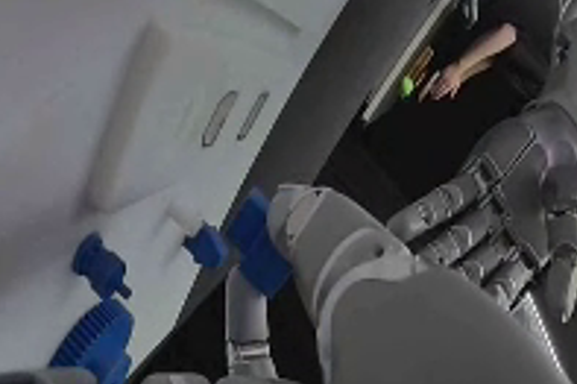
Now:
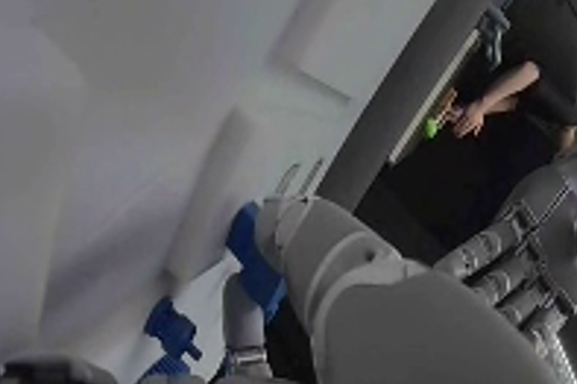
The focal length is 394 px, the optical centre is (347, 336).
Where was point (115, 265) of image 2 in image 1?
[23, 188]
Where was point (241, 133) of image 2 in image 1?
[156, 46]
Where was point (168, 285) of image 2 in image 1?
[92, 218]
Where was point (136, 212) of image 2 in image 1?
[40, 130]
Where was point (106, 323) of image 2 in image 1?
[21, 254]
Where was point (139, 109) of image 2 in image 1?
[29, 13]
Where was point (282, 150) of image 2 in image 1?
[211, 72]
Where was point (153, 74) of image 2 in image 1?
out of view
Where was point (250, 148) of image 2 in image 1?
[167, 62]
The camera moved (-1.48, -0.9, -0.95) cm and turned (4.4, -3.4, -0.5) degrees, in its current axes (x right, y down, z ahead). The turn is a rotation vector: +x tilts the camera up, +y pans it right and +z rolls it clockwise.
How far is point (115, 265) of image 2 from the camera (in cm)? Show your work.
In image 1: (23, 188)
Lens distortion: too large to triangulate
Depth ≈ 9.2 cm
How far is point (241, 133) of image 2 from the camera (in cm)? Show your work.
In image 1: (156, 46)
Lens distortion: too large to triangulate
Depth ≈ 10.4 cm
